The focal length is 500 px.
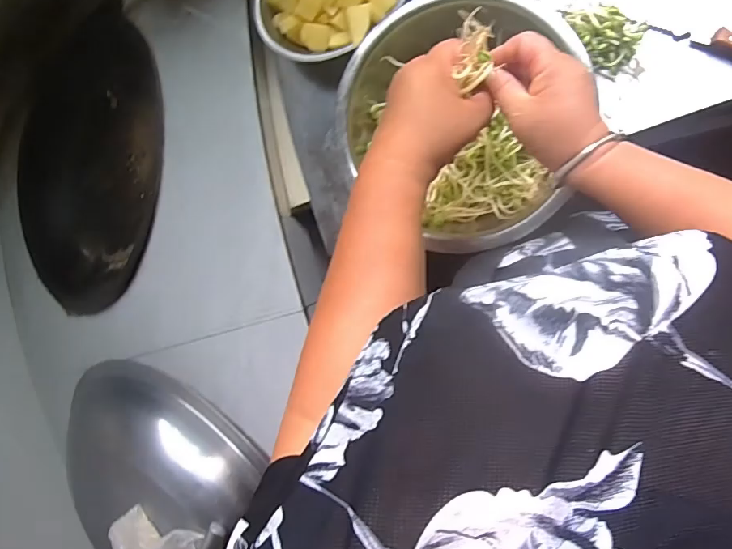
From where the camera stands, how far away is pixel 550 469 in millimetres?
176

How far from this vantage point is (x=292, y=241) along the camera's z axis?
0.606m

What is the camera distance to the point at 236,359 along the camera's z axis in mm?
625

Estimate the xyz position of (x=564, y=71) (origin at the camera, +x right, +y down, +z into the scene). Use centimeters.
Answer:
(12.8, -13.9, 30.0)

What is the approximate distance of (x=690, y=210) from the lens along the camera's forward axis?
270 millimetres

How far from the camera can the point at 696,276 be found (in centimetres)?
20.5

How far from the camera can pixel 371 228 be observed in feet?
1.064

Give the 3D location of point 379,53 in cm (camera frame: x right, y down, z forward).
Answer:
(0.2, -21.7, 47.0)

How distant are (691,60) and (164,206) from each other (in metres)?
0.678

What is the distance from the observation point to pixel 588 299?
234 millimetres

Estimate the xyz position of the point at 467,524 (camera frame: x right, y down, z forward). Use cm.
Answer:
(3.1, 9.6, 17.4)

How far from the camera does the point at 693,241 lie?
22.5 cm

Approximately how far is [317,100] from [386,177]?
1.050 ft

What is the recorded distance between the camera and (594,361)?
8.01 inches

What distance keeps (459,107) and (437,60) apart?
0.039 m
